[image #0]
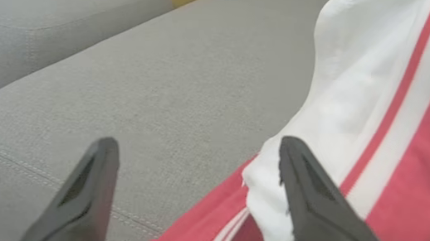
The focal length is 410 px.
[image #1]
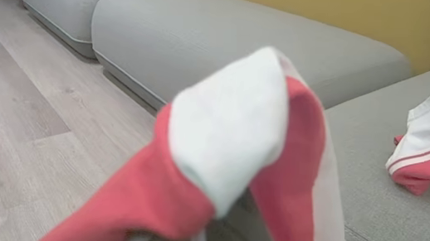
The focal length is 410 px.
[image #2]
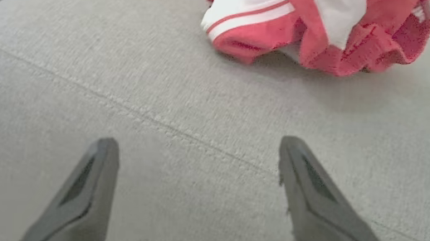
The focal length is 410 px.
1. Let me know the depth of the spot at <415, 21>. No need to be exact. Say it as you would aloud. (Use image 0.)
six inches
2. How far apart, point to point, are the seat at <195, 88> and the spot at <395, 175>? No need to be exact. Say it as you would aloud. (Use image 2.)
seven inches
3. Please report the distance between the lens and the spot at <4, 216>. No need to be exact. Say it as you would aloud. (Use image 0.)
seventeen inches
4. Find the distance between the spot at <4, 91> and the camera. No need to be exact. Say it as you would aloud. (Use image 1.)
sixty-one inches
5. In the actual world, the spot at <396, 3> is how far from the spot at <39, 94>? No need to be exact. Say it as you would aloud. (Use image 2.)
twelve inches
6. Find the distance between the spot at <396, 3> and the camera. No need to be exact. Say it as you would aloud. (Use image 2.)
thirteen inches
